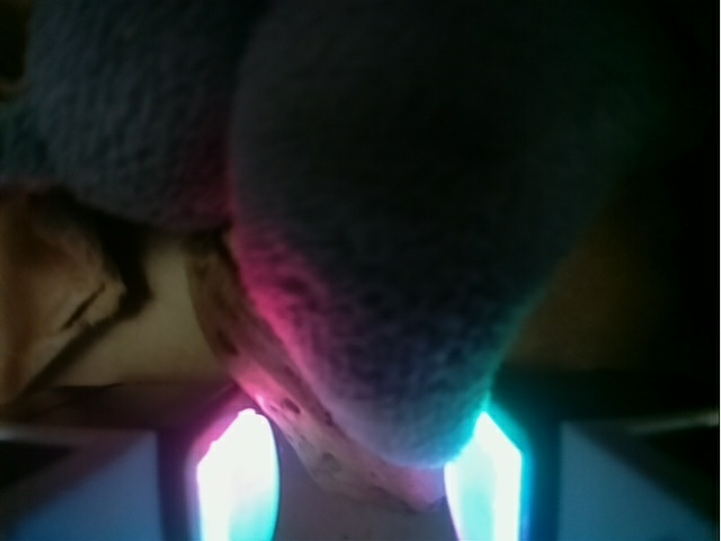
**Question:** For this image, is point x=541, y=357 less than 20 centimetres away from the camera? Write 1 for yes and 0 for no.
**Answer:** 1

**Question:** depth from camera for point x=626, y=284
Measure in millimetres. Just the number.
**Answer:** 78

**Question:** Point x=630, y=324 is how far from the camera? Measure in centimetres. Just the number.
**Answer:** 7.8

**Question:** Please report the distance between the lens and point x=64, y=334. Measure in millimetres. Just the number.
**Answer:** 74

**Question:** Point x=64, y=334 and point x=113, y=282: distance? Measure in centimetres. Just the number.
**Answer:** 1.5

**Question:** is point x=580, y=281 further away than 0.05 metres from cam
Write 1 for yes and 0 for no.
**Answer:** 1

